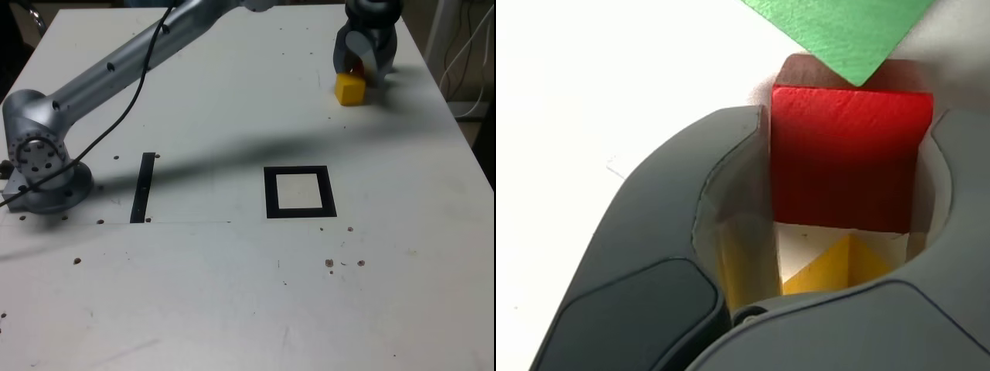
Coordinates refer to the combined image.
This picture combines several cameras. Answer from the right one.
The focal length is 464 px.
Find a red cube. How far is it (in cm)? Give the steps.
Position in the image: (849, 154)
Opposite edges: (845, 227), (852, 85)
Apparent span = sqrt((852 - 845)**2 + (227 - 85)**2) = 142 px
Actual span ~ 3.8 cm
Depth = focal length * actual span / apparent span = 464 * 3.8 / 142 = 12.4 cm
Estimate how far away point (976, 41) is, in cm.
14.1
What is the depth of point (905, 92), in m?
0.109
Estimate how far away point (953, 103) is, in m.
0.149
